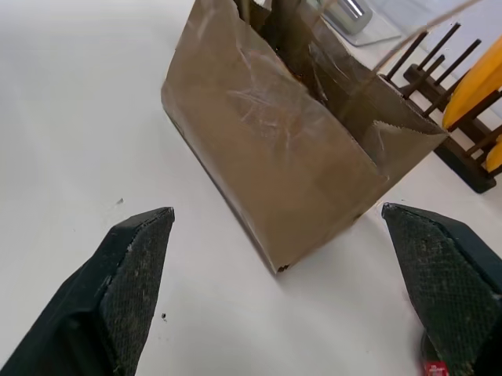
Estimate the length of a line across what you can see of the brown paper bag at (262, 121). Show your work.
Physical span ≈ 13.5 cm
Endpoints: (208, 172), (344, 47)
Span in pixels = √((344 - 208)² + (172 - 47)²) = 185 px
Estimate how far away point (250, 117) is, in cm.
21.4
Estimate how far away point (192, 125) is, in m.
0.255
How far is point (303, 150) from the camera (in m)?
0.192
